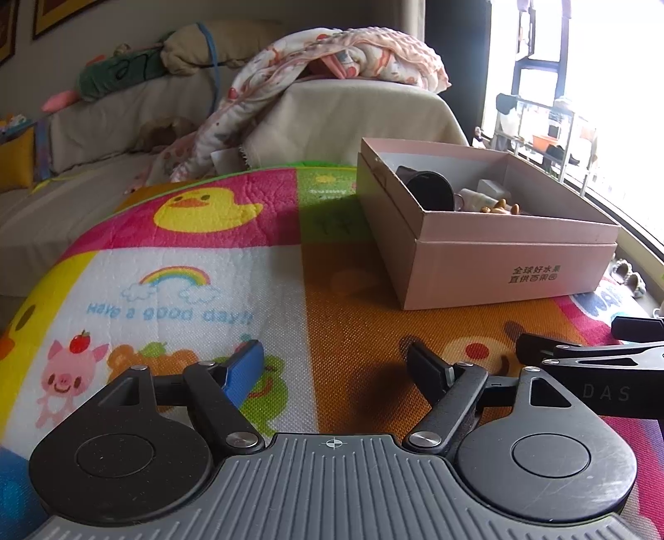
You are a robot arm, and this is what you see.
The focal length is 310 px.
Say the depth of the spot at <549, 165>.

About 70.4 inches from the camera.

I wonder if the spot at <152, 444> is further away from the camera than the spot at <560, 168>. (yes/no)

no

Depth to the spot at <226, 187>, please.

Looks like 14.2 inches.

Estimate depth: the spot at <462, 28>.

About 28.4 inches.

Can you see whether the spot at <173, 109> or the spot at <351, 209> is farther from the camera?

The spot at <173, 109> is the more distant one.

